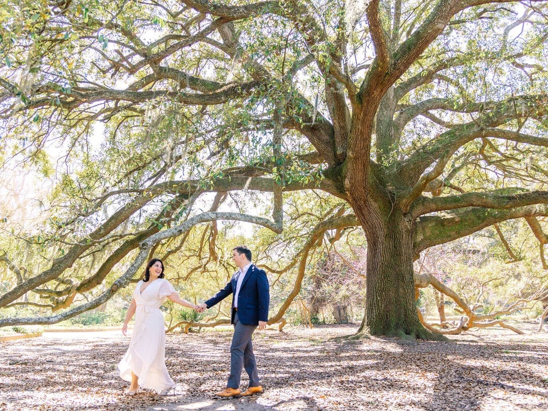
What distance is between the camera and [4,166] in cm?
893

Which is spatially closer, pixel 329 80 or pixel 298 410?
pixel 298 410

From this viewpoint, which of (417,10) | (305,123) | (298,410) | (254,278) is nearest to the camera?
(298,410)

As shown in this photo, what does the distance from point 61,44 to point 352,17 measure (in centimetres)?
390

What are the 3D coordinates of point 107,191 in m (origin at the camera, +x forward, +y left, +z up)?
(7.65, 2.90, 0.25)

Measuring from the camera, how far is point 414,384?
15.3 feet

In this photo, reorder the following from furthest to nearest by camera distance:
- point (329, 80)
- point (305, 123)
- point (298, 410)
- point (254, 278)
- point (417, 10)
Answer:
point (417, 10) → point (305, 123) → point (329, 80) → point (254, 278) → point (298, 410)

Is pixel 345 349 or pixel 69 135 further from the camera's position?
pixel 69 135

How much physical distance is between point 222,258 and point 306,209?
2997 mm

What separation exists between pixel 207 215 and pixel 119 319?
2465 cm

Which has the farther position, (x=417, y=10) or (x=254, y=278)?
(x=417, y=10)

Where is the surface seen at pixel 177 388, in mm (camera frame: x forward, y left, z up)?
(4865, 1069, -2026)

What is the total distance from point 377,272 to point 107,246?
5354mm

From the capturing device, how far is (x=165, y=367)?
465 centimetres

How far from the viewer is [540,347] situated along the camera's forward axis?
8689 millimetres

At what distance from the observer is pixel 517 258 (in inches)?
419

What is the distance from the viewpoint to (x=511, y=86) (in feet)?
26.5

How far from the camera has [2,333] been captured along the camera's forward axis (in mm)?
13486

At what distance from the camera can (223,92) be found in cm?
800

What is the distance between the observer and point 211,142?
7.32 m

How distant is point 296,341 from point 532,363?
594 cm

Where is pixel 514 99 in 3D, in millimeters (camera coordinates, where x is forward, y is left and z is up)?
(7460, -4073, 1798)

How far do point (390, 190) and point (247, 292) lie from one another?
5533 mm
